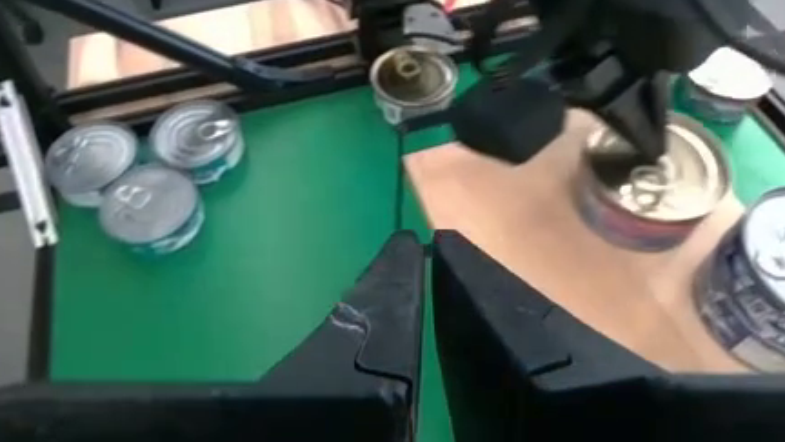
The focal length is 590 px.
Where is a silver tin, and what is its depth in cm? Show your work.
Pixel: (195, 137)
Edge pixels: (162, 115), (239, 160)
Apparent span = sqrt((239 - 162)^2 + (160 - 115)^2) = 89 px
Real span: about 9.3 cm
Depth = focal length * real span / apparent span = 590 * 9.3 / 89 = 61.7 cm
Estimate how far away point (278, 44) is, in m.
0.703
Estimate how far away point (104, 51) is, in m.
0.716
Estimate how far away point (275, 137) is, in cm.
62.8
